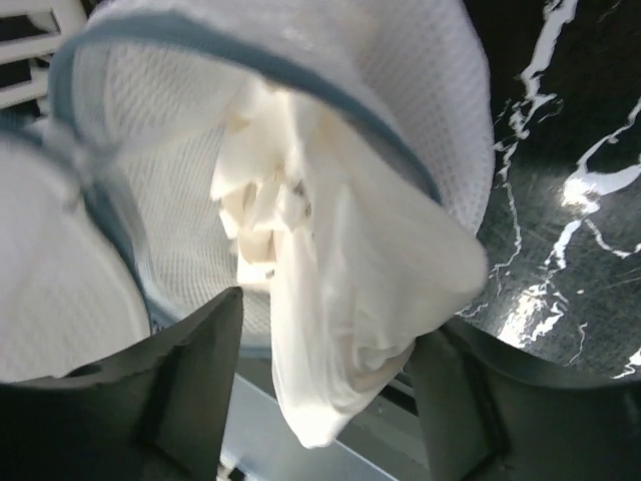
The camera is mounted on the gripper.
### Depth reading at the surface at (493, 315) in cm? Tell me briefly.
Seen from the camera, the surface at (493, 315) lies at a depth of 21.5 cm.

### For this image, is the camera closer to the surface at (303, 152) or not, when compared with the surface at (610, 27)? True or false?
true

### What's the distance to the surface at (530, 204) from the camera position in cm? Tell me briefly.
Looking through the camera, the surface at (530, 204) is about 17.1 cm away.

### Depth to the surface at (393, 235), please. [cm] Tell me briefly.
The z-distance from the camera to the surface at (393, 235) is 10.1 cm.

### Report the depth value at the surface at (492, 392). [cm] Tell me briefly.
The distance from the camera to the surface at (492, 392) is 6.9 cm.

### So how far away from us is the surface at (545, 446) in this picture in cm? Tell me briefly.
Looking through the camera, the surface at (545, 446) is about 5.7 cm away.

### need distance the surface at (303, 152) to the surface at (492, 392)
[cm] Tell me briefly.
Taking depth into account, the surface at (303, 152) and the surface at (492, 392) are 7.2 cm apart.

